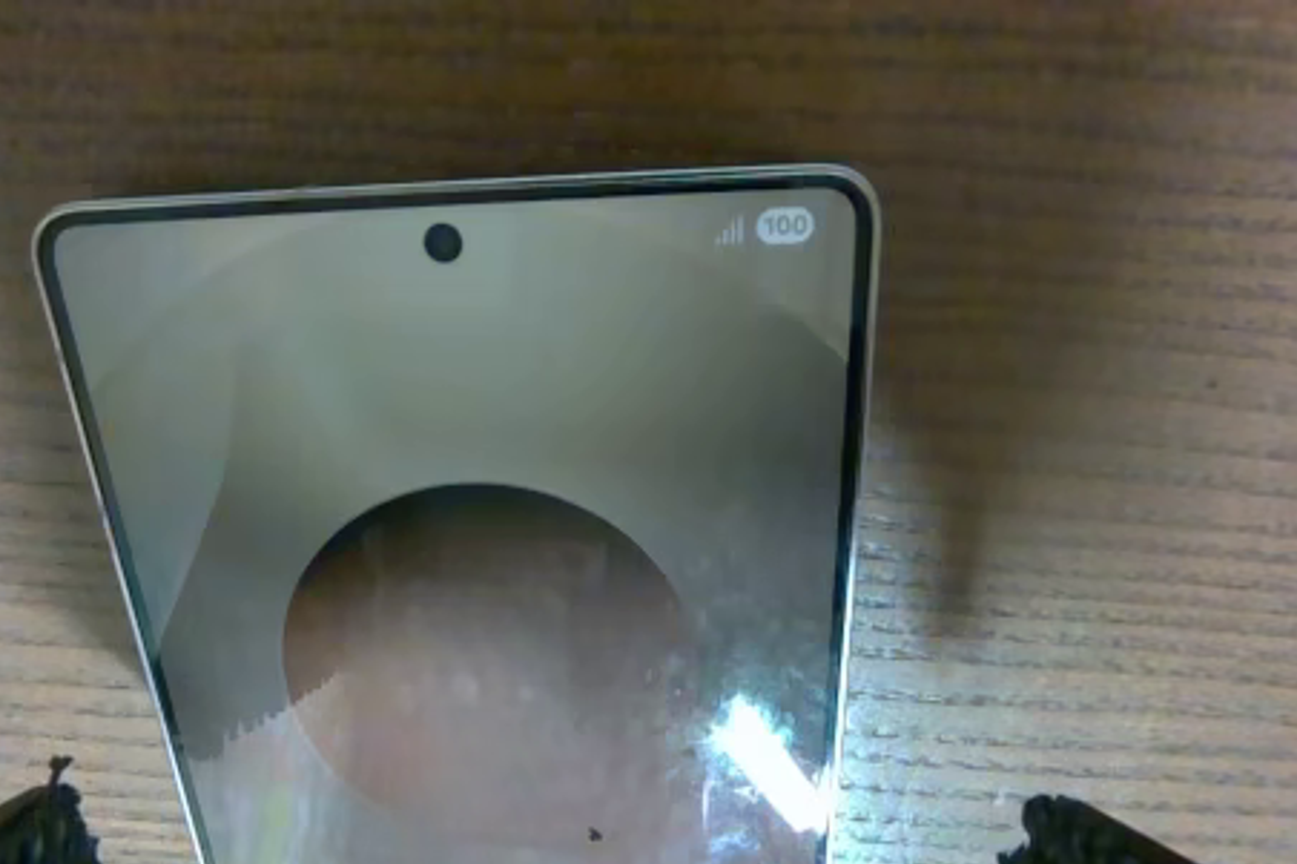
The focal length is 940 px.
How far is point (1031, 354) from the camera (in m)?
0.098
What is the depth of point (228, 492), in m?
0.098
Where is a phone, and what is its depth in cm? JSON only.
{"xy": [469, 403], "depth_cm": 9.4}
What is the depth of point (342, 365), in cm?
9.2
